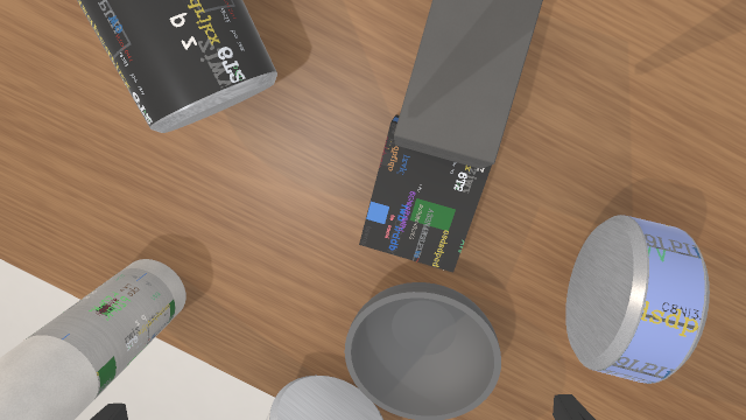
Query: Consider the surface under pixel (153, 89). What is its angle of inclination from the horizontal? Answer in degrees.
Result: 12
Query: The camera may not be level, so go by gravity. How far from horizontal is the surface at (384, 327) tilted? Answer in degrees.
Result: 31
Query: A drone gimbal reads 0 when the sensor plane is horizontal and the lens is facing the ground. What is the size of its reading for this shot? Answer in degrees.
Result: 23
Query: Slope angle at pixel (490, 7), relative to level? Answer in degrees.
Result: 20
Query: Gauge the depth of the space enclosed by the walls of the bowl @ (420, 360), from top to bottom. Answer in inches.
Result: 1.3
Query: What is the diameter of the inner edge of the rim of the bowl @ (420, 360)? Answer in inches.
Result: 3.6
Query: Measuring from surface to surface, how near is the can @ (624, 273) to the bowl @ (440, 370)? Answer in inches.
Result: 1.6
